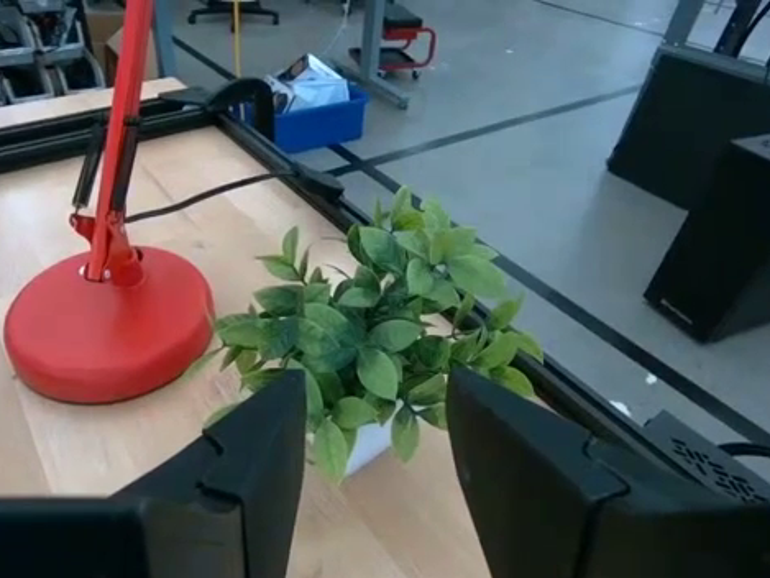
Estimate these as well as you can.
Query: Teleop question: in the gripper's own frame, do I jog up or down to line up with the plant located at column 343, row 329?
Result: down
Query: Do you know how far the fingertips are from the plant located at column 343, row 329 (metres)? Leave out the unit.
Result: 0.111
